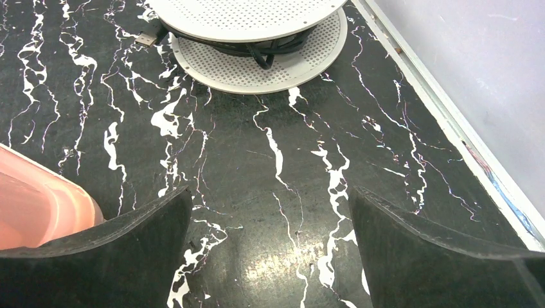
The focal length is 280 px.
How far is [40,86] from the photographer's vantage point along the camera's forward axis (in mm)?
297

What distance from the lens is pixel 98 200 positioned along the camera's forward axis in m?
0.232

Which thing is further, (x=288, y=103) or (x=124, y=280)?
(x=288, y=103)

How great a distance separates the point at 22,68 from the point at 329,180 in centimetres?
36.1

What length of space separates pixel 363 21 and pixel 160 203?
0.999 ft

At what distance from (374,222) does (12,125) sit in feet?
1.134

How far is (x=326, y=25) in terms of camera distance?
0.298 metres

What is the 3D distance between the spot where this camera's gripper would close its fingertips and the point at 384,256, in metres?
0.067

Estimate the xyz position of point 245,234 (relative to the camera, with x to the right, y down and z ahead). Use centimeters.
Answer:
(-2.1, 5.9, 21.2)

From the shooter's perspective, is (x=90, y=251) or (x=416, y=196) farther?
(x=416, y=196)

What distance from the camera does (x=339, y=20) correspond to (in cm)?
30.0

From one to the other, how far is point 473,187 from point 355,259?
0.372 feet

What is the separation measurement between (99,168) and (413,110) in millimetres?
289

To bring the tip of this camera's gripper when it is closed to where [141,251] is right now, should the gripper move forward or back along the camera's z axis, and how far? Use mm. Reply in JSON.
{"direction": "back", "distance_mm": 57}

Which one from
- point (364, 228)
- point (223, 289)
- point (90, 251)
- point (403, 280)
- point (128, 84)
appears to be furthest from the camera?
point (128, 84)

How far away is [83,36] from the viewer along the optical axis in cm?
33.1

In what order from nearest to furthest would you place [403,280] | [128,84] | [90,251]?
[90,251]
[403,280]
[128,84]

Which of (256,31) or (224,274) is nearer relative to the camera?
(224,274)

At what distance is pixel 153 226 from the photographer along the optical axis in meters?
0.102

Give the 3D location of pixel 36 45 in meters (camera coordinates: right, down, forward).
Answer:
(-0.282, -0.133, 0.329)

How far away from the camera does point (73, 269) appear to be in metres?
0.061

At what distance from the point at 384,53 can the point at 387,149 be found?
0.115m

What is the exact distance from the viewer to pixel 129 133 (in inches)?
10.29

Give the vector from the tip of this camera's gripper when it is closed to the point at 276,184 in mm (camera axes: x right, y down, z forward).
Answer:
(5, 4, 80)

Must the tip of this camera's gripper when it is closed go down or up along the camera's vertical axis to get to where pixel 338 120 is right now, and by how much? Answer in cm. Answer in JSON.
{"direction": "up", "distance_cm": 5.2}

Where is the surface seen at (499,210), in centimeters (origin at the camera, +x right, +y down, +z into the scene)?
(17.3, 4.1, 21.0)

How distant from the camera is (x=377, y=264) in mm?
109
